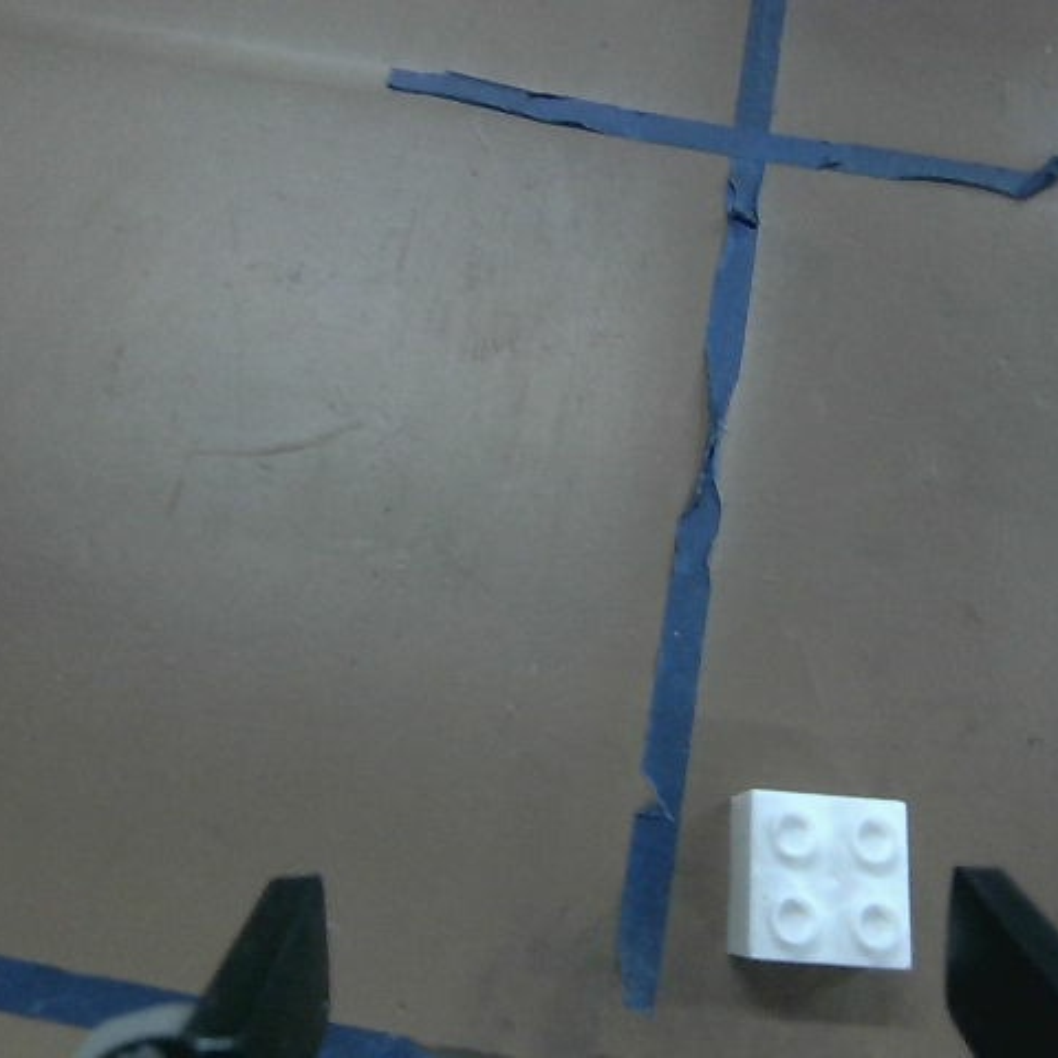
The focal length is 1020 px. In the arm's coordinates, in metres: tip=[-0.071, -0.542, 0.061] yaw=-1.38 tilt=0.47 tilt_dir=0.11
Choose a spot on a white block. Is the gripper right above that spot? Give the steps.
White block: pixel (818, 860)
Where the gripper would land: (605, 910)
Error right in the image ≈ 0.041 m
Error up in the image ≈ 0.008 m
Image right, in the arm's axes = (cos(yaw), sin(yaw)) = (cos(-1.38), sin(-1.38)) = (0.190, -0.982)
Image up, in the arm's axes = (-sin(yaw), cos(yaw)) = (0.982, 0.190)
Move = error right × image right + error up × image up = 0.041 × (0.190, -0.982) + 0.008 × (0.982, 0.190) = (0.016, -0.039) m
Goal = tip + move = (-0.071, -0.542) + (0.016, -0.039) = (-0.055, -0.581) m
Distance to move = √(0.016² + (-0.039)²) = 0.042 m
Lined up (within 0.02 m)? 0.042 ≥ 0.02, so no
